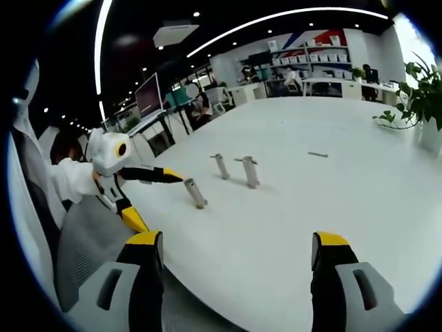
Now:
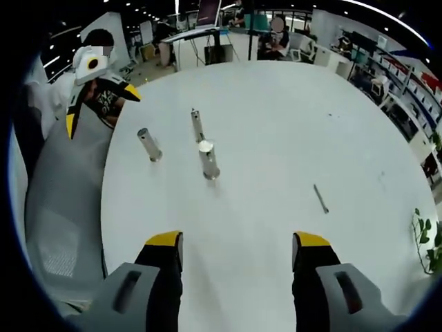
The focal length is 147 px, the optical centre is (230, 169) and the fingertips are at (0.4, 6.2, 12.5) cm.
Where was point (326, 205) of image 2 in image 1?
[324, 154]
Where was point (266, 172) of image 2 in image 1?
[281, 165]
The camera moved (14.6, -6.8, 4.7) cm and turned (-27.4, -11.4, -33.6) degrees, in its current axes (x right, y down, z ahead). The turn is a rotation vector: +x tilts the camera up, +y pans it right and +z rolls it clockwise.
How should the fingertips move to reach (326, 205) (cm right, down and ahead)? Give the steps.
Same point in image 1: (324, 154)
Lens distortion: too large to triangulate
Estimated depth ~ 19.2 cm
Right of the camera ~ 15.2 cm
Down from the camera ~ 5.7 cm
Offset = (right, down, depth) - fingertips = (15.2, 5.7, 19.2) - (0.4, 6.2, 12.5) = (14.8, -0.5, 6.7) cm
Would the fingertips close on that exact spot? no
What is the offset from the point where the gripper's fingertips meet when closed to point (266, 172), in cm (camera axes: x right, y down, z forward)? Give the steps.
Same point in image 1: (281, 165)
Lens distortion: small
With the camera's turn undone = (281, 165) rotated by (27.4, 11.4, 33.6) degrees = (336, 135)
Shift in x = 336 - 266 = 70 px
Pixels from centre = 336 - 230 = 106 px
Depth = (focal length * move right - pixels from centre * move ahead) / shift = (147 * 14.6 - 106 * 4.7) / 70 = (2146.2 - 498.2) / 70 = 1648 / 70 = 23.5 cm
Right of the camera ~ 6.0 cm
Down from the camera ~ 0.5 cm
Offset = (right, down, depth) - fingertips = (6.0, 0.5, 23.5) - (0.4, 6.2, 12.5) = (5.6, -5.7, 11.0) cm
Would the fingertips close on that exact spot? no
